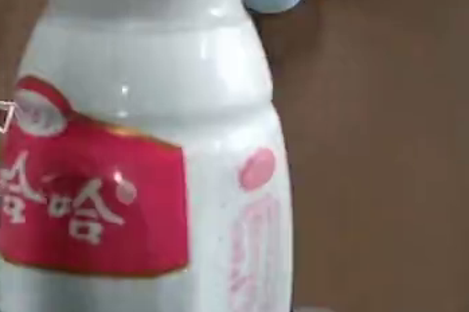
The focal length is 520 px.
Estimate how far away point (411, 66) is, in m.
0.387
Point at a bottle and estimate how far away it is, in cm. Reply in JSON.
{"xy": [145, 168], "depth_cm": 7.9}
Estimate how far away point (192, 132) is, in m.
0.081
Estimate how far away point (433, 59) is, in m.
0.388
